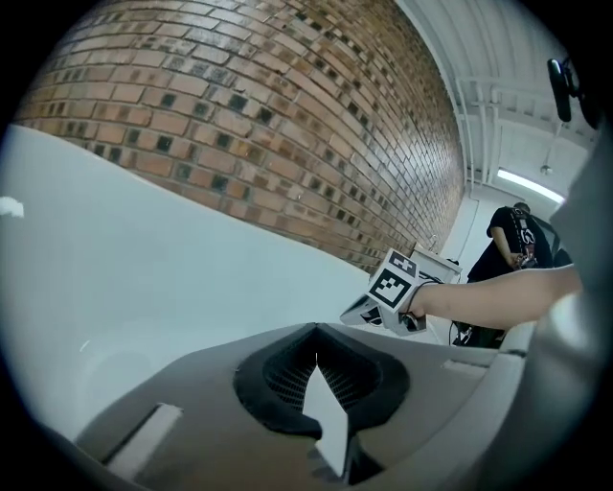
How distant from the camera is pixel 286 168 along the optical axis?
1.427ft

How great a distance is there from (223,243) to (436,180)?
5.500ft

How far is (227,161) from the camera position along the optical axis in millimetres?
347

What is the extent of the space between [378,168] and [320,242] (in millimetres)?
467

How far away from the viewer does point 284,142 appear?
0.39 meters

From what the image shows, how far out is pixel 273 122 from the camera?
1.150 feet

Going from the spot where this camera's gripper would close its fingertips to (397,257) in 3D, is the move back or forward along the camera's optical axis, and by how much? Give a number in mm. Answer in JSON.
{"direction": "forward", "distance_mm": 125}

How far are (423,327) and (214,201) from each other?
601 millimetres

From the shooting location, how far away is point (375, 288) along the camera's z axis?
224mm

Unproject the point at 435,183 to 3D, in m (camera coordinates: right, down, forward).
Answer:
(1.169, -0.581, 1.025)

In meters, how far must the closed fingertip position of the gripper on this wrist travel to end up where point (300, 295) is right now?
0.49

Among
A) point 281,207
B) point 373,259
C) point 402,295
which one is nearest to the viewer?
point 402,295

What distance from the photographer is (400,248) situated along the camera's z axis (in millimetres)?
1110

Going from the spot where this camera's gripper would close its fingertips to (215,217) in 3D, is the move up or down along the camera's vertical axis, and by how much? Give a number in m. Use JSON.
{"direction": "up", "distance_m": 0.135}

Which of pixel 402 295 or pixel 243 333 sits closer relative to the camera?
pixel 402 295

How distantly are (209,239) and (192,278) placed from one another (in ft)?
0.42

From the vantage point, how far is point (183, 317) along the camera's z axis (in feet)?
1.15

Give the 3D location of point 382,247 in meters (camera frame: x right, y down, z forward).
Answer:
(0.509, 0.010, 0.936)

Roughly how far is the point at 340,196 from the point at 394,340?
58.5 cm

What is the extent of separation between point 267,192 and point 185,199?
0.24 meters

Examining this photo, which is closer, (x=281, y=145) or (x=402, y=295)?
(x=402, y=295)

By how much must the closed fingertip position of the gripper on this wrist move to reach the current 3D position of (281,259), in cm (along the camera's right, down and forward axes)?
(-10.5, -0.8, 39.4)

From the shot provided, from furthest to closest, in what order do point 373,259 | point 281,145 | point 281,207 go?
1. point 373,259
2. point 281,207
3. point 281,145

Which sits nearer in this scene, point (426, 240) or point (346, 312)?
point (346, 312)

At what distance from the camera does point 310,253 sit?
1.818ft

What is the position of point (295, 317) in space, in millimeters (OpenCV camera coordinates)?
(-56, 302, 575)

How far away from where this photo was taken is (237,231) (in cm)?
40.1
